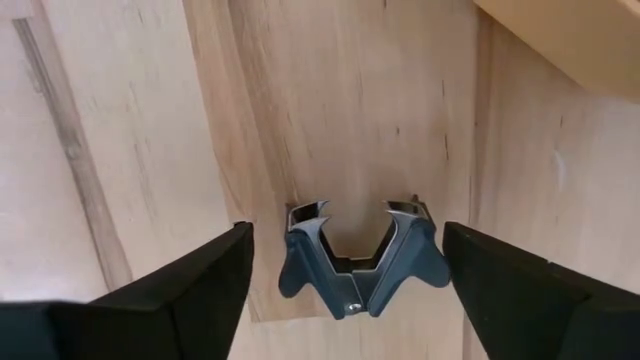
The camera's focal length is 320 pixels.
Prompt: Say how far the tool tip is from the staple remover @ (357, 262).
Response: I'd put it at 1.3 cm.

